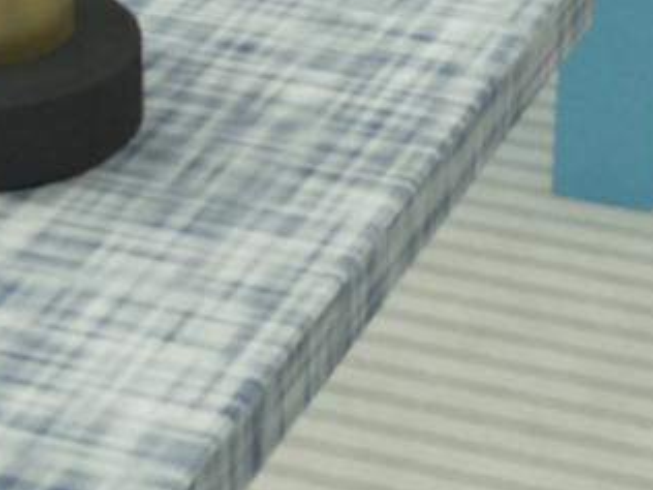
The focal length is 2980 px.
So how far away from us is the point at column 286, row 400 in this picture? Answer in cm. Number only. 84
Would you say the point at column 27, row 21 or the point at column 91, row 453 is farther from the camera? point at column 27, row 21
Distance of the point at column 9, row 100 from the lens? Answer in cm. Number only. 89
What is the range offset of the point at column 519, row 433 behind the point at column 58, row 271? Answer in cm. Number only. 154
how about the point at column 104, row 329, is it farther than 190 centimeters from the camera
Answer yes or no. no
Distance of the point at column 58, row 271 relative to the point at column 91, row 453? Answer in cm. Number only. 10
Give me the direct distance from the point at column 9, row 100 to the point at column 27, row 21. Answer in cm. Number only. 3
